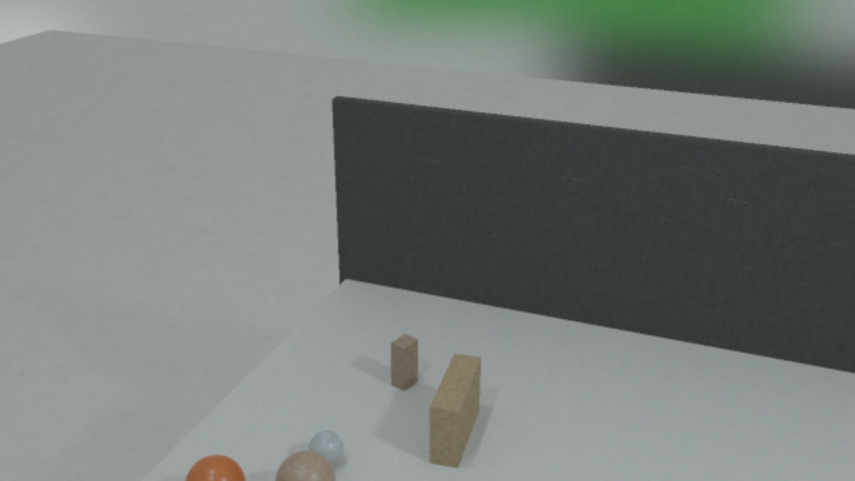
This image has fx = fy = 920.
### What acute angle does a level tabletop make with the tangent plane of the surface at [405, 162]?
90°

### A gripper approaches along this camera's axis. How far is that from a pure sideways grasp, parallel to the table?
25°

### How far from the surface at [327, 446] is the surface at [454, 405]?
156 mm

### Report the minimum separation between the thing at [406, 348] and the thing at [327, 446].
154 mm

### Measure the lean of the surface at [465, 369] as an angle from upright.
90°

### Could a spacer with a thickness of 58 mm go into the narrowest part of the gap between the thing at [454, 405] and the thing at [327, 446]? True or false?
true

